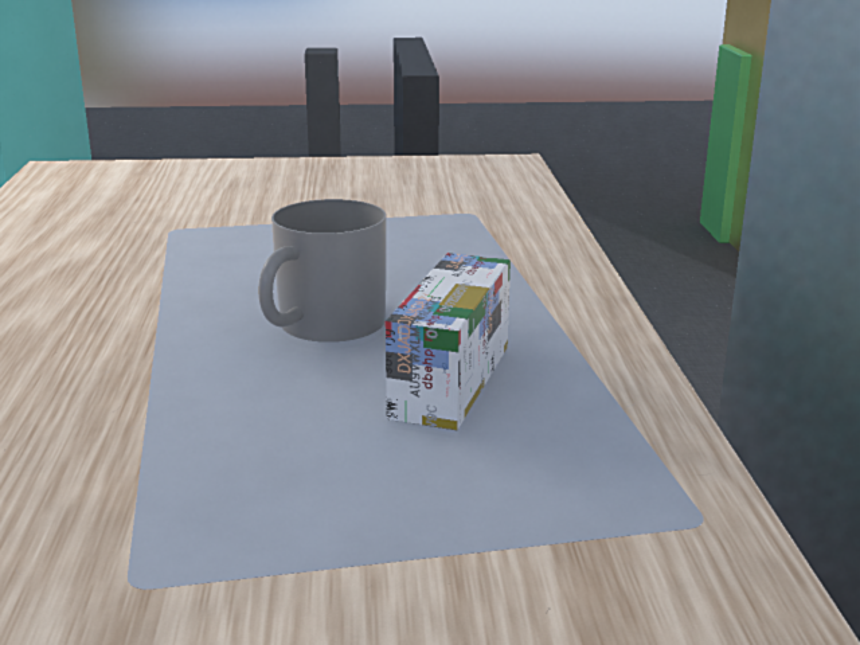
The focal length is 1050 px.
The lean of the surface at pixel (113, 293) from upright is 90°.
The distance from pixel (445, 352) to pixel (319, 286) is 0.15 m.
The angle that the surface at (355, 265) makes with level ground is 89°.
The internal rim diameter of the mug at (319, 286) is 0.08 m.
